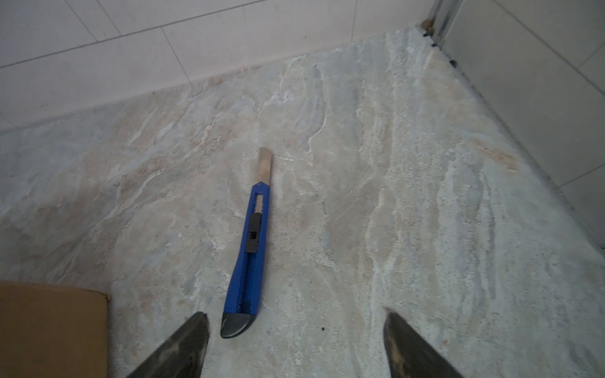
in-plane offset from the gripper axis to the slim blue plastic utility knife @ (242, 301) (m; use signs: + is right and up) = (-0.047, -0.090)
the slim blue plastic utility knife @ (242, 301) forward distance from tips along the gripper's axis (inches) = 3.5
